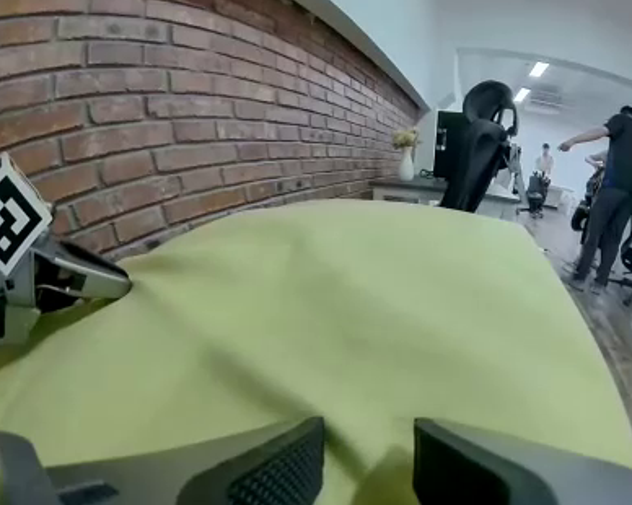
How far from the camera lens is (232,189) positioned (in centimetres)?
68.9

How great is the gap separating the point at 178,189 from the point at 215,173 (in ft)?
0.374

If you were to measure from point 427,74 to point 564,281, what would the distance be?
224.2cm

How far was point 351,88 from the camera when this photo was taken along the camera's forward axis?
1.114m

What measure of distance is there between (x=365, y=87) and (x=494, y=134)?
0.869m

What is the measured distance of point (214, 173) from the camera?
2.078 feet

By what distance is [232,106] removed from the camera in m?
0.638

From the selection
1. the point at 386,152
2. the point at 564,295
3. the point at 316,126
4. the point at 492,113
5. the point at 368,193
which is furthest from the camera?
the point at 386,152

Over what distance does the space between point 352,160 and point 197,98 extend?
84.8cm

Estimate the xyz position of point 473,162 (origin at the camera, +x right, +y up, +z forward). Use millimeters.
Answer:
(436, 280, 611)

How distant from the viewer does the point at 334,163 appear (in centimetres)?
111.1

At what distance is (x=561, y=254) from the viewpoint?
2.056 meters

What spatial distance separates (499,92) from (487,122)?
0.158 m

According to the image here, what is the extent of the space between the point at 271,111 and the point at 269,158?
0.149m

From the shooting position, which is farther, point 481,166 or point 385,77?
point 385,77

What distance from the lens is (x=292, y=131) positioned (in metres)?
0.849

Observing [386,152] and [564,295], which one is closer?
[564,295]

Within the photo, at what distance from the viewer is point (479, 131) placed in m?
0.548

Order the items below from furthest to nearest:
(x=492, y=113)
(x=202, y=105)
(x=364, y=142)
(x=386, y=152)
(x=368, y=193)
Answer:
(x=386, y=152), (x=368, y=193), (x=364, y=142), (x=492, y=113), (x=202, y=105)

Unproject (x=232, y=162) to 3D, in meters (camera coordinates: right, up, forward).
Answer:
(-0.231, 0.248, 0.674)

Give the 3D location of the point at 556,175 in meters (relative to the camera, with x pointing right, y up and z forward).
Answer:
(4.846, 1.897, 3.644)

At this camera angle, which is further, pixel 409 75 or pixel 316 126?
pixel 409 75

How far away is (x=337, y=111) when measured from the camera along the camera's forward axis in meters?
1.061
